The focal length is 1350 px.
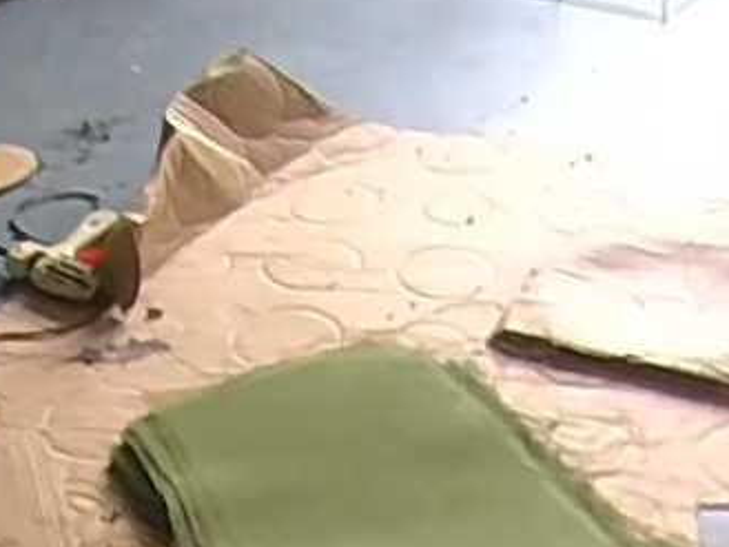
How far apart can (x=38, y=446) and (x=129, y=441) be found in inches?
3.92

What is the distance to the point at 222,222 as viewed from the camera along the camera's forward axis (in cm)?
172.8

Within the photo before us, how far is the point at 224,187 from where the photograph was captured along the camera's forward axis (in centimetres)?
173.3

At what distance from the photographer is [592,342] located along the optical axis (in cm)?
143.3

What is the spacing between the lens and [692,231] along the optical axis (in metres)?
1.699

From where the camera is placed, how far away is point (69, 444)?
133.9 cm

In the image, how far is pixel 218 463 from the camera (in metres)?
1.244

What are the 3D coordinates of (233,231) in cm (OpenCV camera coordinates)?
(-16.6, -5.4, 171.2)

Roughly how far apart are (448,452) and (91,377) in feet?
1.371

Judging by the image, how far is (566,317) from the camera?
1458 mm

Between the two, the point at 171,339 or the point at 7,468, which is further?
the point at 171,339

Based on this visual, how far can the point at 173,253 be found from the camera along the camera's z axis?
1611mm

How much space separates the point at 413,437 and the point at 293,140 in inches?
26.45

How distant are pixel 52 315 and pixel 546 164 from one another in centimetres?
68.2

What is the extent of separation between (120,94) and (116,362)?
0.697m

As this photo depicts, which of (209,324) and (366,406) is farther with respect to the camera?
(209,324)

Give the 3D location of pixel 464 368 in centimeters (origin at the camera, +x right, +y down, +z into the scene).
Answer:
(10.3, 9.9, 141.6)

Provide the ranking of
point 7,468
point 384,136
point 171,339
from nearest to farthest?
point 7,468 → point 171,339 → point 384,136

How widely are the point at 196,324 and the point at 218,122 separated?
1.187ft

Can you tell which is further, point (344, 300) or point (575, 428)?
point (344, 300)

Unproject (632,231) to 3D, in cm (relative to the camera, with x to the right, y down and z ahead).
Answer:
(33.1, -5.2, 169.0)

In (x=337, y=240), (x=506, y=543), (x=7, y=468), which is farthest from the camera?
(x=337, y=240)

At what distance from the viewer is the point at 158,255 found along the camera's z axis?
1597 millimetres
